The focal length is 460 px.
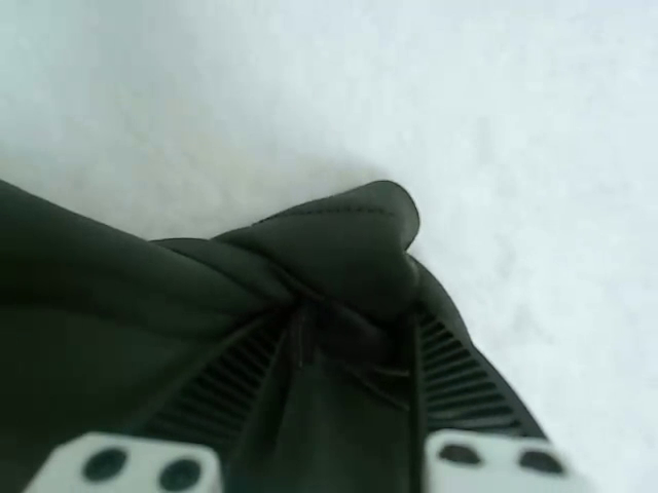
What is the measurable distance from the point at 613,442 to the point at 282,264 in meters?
0.10

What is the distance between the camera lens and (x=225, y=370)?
9.8 cm

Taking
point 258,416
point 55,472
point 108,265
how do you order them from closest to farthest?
point 55,472, point 258,416, point 108,265

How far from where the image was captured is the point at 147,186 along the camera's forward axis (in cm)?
12.6

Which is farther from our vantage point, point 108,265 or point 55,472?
point 108,265

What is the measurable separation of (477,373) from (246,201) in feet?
0.24

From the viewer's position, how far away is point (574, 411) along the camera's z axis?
128 mm

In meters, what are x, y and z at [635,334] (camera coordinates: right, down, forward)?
(0.079, 0.023, 0.124)

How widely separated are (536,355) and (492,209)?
0.138 ft

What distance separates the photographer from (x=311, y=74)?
12.0 centimetres

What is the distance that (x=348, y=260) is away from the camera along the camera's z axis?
114 mm

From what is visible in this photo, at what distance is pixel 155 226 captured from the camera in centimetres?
12.7

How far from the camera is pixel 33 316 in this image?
12.2 centimetres

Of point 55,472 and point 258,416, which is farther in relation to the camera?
point 258,416

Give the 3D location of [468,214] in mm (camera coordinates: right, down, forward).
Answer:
(34, -9, 122)

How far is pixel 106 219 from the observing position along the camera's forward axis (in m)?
0.13

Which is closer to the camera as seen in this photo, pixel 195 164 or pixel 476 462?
pixel 476 462

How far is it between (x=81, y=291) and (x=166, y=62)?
0.207 feet

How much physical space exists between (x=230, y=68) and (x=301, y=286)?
5.9 cm

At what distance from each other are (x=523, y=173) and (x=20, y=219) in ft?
0.42

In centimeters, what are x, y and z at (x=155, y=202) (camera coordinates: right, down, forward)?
(-5.0, -1.2, 12.6)

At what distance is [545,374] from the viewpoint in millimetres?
127

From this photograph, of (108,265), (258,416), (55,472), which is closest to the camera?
(55,472)
